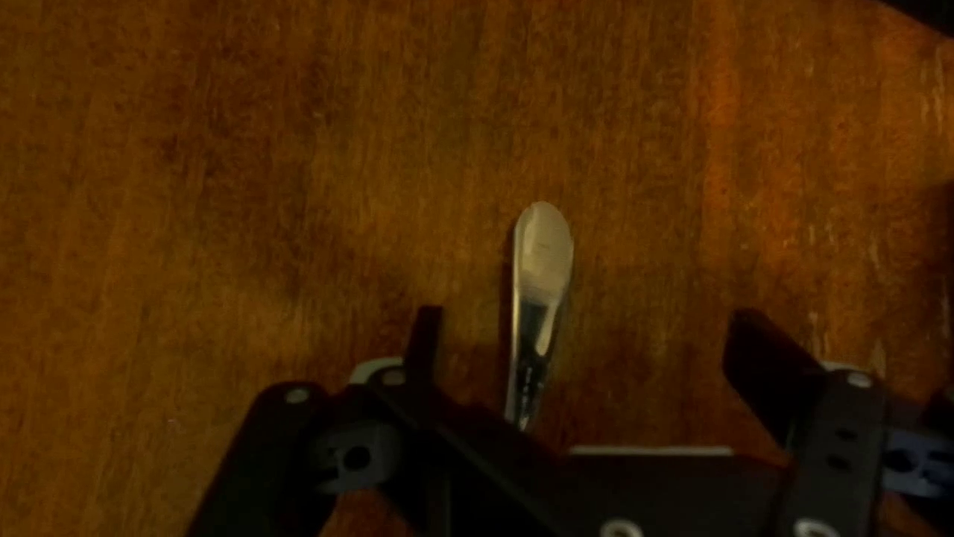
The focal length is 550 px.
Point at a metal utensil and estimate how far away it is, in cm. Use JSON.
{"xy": [541, 232], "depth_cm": 18.3}
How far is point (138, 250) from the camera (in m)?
0.164
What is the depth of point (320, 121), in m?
0.182
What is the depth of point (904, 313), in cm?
21.3
